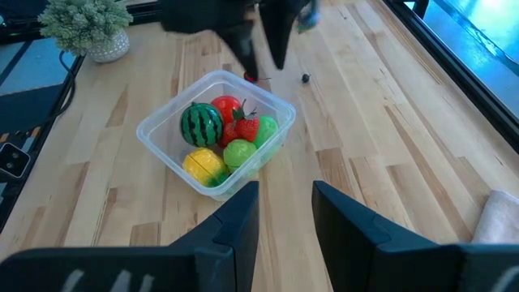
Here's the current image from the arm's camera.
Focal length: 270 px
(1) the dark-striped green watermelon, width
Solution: 5.9 centimeters
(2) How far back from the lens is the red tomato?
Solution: 40.0 centimeters
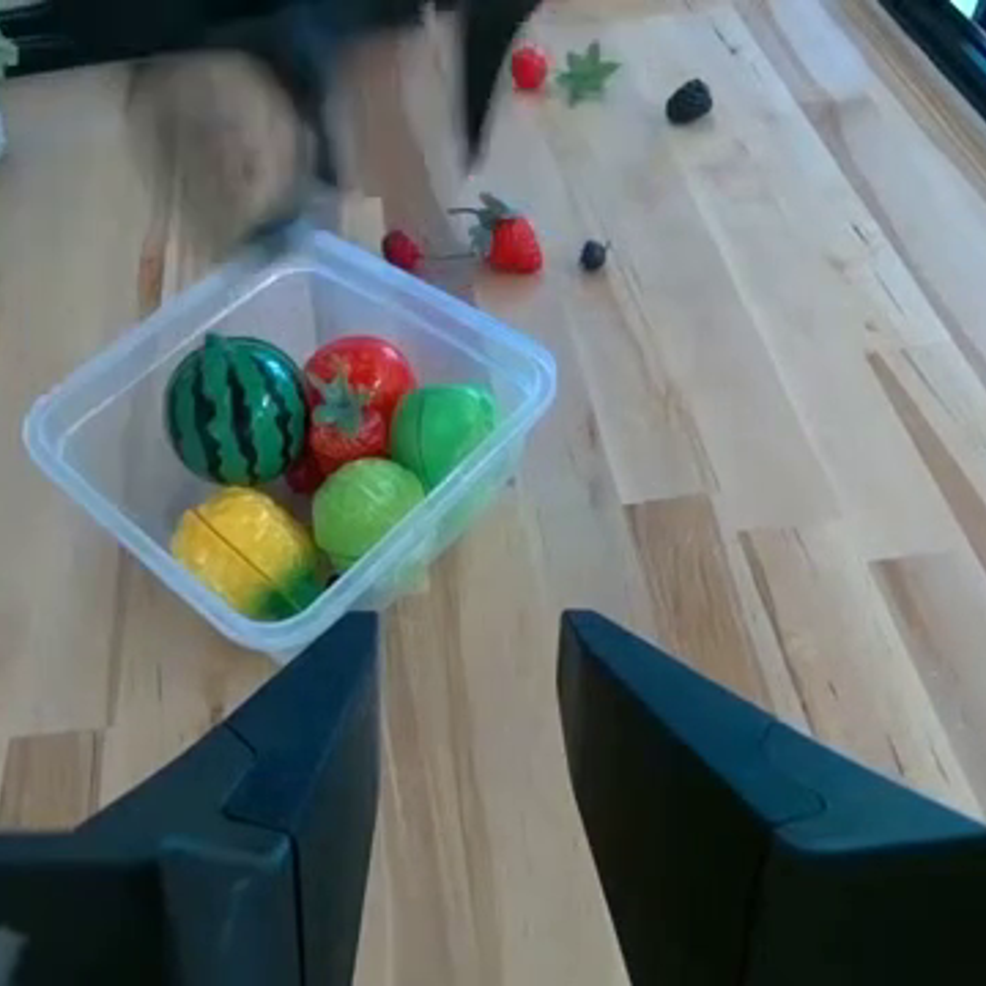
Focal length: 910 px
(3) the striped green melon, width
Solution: 5.7 centimeters
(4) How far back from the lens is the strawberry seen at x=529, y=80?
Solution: 62.2 centimeters
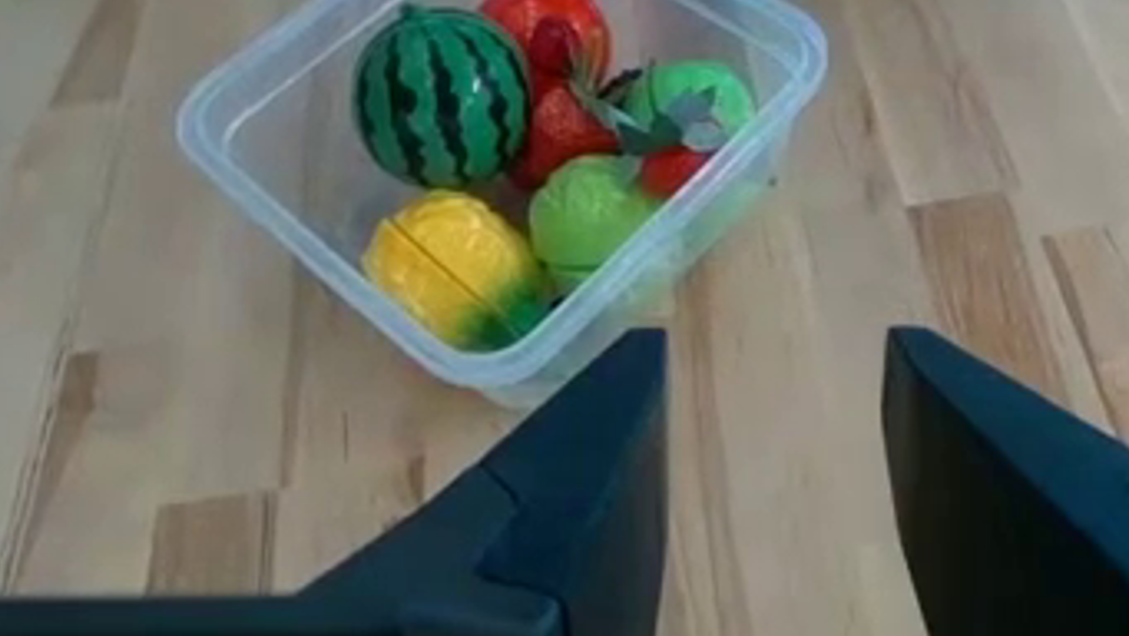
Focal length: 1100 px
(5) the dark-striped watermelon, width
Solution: 5.9 centimeters
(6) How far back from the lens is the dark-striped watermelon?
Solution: 36.9 centimeters
